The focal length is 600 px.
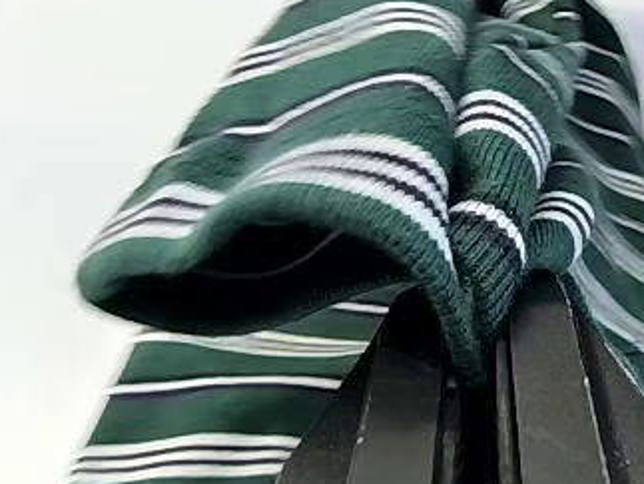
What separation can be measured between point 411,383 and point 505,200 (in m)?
0.026

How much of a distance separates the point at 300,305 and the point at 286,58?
4.6 cm

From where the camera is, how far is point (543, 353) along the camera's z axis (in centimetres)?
6.4

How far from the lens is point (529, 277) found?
0.081 m

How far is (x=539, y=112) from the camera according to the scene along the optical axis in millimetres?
91

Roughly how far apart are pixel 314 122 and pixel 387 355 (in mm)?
33

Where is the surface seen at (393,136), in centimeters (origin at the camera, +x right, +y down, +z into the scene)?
(0.9, -1.3, 7.4)

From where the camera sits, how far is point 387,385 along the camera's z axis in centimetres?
6.7

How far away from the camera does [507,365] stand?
0.210 ft

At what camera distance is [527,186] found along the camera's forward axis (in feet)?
0.252

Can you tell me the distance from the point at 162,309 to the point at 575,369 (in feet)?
0.183

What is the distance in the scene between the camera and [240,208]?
71mm

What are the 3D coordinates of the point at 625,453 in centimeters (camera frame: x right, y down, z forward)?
(2.9, 2.1, 5.4)

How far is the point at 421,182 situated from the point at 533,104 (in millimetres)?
35

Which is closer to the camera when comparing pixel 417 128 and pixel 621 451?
pixel 621 451

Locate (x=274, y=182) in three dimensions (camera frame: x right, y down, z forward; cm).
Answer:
(-0.5, -0.7, 6.9)

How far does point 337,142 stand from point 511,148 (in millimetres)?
24

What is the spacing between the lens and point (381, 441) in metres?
0.061

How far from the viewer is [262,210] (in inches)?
2.71
